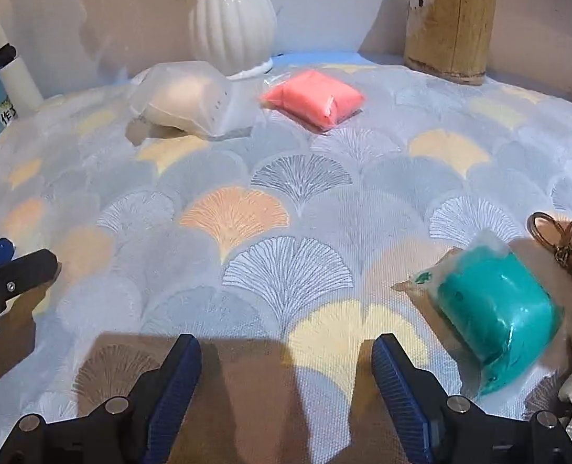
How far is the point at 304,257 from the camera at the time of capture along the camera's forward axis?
14.6 cm

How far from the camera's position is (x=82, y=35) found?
0.325 meters

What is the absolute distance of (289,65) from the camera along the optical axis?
0.313m

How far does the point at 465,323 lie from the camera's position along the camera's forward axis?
4.06 inches

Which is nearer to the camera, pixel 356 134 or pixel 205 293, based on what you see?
pixel 205 293

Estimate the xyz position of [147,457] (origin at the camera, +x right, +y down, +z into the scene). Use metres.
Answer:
(-0.033, 0.052, 0.056)

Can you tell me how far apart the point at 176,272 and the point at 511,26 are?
1.446 feet

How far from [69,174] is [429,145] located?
27.5 cm

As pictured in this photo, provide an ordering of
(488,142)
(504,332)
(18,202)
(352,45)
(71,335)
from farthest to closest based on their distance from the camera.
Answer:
(352,45), (18,202), (488,142), (71,335), (504,332)

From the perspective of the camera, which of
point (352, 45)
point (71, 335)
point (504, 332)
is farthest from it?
point (352, 45)

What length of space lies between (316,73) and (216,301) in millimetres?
177

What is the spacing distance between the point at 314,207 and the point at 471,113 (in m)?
0.163

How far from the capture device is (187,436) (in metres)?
0.099

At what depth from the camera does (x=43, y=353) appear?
12.3cm

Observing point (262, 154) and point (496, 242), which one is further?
point (262, 154)

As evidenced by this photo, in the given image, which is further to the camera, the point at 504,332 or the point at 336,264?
the point at 336,264

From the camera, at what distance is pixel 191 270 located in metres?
0.147

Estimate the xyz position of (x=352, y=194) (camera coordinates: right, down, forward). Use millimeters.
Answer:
(35, -20, 169)

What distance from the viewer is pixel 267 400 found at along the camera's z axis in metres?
0.106

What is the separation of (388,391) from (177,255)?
114 mm

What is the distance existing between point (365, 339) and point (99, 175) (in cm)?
21.5

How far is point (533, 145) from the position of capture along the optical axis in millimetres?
187

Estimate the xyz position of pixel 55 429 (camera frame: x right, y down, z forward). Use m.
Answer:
(-0.063, 0.052, 0.058)
